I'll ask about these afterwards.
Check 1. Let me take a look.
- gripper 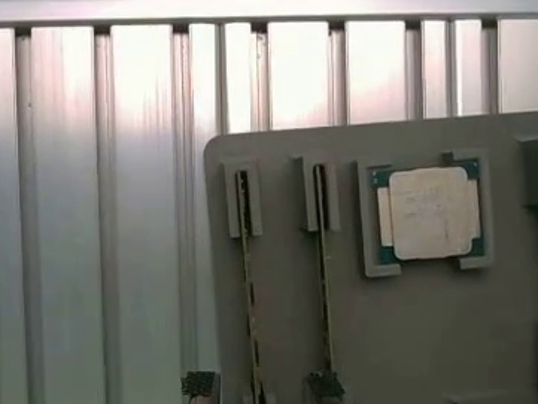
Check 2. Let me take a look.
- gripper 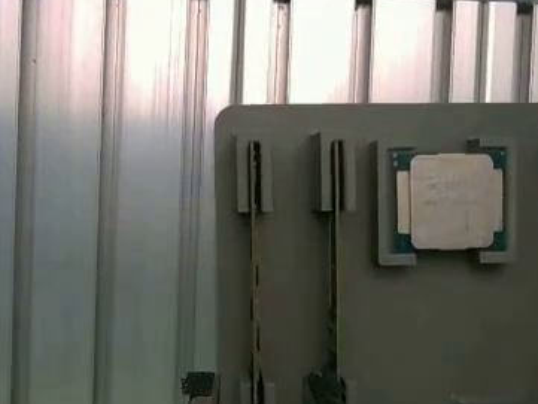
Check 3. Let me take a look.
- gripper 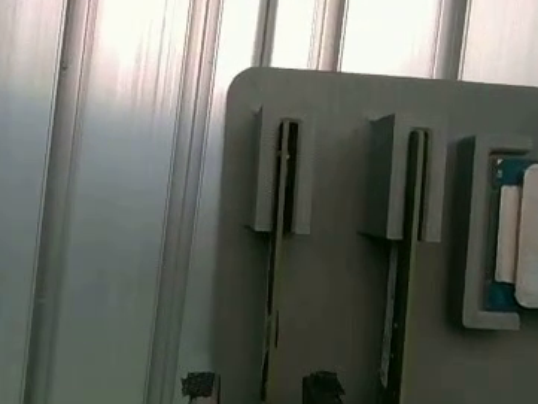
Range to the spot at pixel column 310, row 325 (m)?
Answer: 0.183 m from the camera.
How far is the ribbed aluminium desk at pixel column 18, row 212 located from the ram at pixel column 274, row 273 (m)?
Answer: Best guess: 0.084 m.
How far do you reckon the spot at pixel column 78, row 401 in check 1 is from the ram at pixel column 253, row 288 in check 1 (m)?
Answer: Straight line: 0.107 m.
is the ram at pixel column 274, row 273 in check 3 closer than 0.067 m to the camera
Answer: no
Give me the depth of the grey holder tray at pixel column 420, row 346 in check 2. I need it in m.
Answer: Estimated at 0.284 m.
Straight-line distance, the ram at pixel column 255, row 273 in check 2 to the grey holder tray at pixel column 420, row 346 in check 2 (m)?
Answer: Just about 0.087 m.
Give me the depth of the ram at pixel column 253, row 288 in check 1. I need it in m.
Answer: Looks like 0.292 m.
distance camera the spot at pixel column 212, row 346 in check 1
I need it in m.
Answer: The depth is 0.298 m.
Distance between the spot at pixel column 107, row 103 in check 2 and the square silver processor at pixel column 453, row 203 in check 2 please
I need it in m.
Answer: roughly 0.167 m
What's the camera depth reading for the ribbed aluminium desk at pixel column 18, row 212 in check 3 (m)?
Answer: 0.181 m.
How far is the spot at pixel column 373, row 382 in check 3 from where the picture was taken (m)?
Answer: 0.185 m from the camera.
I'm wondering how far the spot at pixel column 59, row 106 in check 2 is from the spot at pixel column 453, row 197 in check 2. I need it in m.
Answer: About 0.188 m.
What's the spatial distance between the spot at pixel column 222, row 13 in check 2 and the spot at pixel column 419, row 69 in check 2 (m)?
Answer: About 0.099 m.
